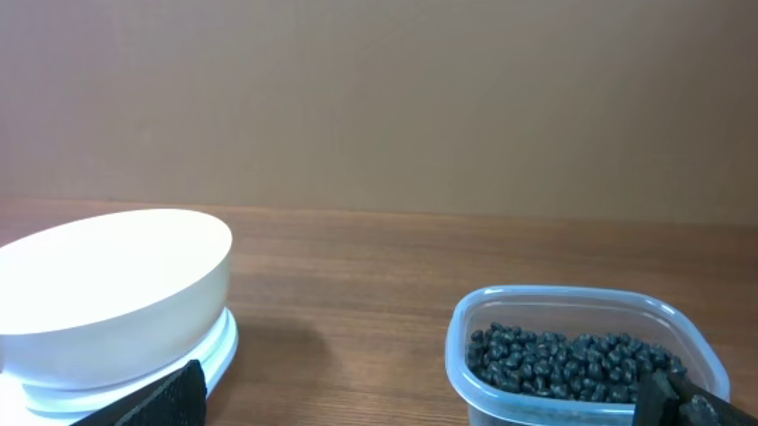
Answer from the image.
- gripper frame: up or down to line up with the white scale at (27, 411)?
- Down
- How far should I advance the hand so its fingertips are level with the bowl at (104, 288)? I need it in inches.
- 9.7 inches
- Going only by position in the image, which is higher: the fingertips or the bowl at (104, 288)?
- The bowl at (104, 288)
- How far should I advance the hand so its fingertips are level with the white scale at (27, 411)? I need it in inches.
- 5.7 inches
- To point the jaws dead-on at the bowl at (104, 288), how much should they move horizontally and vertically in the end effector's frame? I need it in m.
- Left 0.269 meters, then down 0.132 meters
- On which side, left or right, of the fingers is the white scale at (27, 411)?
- Left
